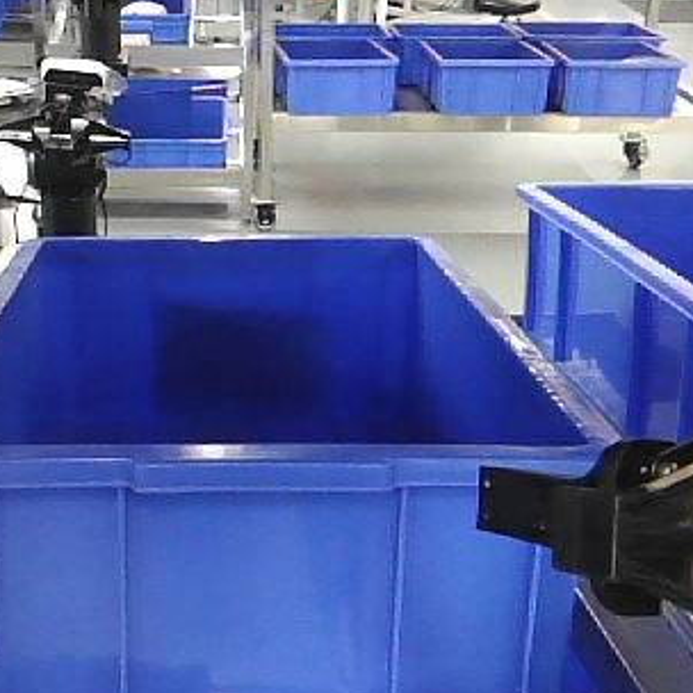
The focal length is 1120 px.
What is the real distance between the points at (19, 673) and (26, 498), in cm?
9.9
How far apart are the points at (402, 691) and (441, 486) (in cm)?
12.2
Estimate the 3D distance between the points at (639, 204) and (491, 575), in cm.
76.8
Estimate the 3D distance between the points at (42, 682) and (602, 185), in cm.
87.7
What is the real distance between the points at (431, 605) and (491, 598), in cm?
3.0
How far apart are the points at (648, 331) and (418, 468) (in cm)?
45.6
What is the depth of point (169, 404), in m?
1.003
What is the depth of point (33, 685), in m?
0.572
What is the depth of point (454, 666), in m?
0.576
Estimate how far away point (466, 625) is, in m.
0.568
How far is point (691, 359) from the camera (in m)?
0.824
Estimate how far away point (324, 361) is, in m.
0.994
